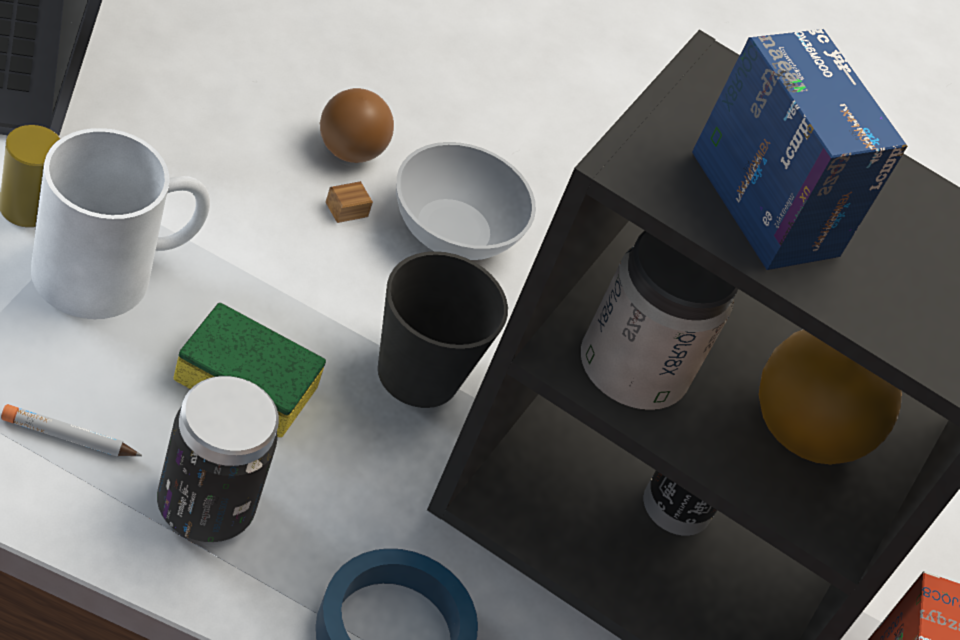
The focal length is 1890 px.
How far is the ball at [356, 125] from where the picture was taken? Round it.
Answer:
about 1.4 meters
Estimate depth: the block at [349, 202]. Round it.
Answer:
about 1.4 meters
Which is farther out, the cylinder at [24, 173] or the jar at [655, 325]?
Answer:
the cylinder
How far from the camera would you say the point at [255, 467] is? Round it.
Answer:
about 1.2 meters
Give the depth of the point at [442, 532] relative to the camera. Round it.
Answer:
about 1.3 meters
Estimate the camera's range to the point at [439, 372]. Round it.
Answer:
about 1.3 meters
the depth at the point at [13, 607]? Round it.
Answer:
about 1.8 meters
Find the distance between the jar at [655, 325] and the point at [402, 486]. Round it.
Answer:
about 0.3 meters
